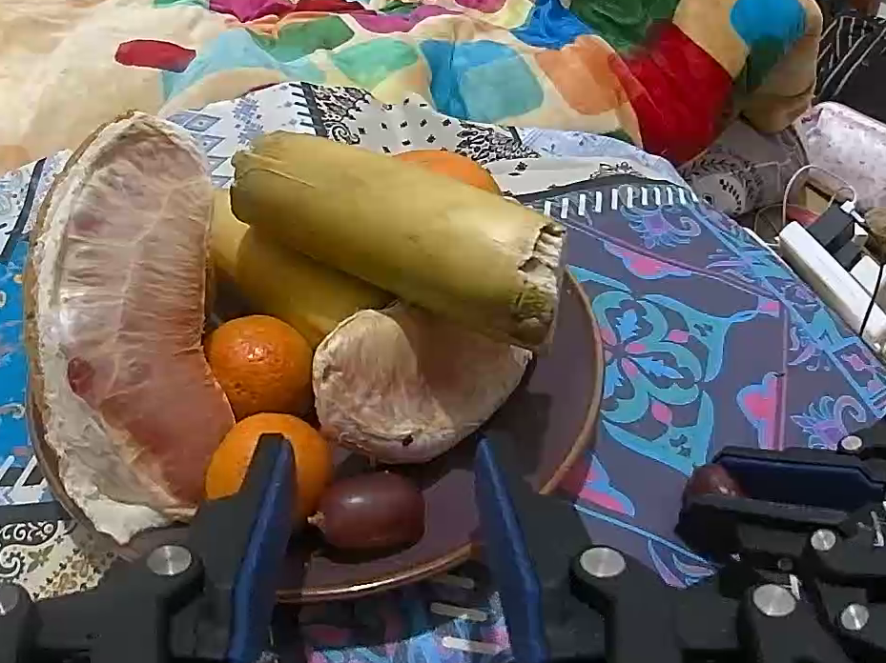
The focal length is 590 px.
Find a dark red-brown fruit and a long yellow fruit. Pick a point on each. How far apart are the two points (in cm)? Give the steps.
Dark red-brown fruit: pixel (372, 510), depth ≈ 13.3 cm
Long yellow fruit: pixel (397, 235), depth ≈ 14.9 cm
Gap in the image plane ≈ 6.7 cm
Depth gap = 14.9 − 13.3 = 1.6 cm
Distance = √(gap in the image plane² + depth gap²) = √(6.7² + 1.6²) = 6.9 cm
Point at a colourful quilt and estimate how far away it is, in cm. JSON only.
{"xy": [481, 49], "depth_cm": 56.9}
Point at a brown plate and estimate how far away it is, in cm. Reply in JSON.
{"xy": [576, 344], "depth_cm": 18.8}
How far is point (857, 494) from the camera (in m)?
0.122
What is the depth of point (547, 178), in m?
0.299
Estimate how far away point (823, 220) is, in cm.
56.3
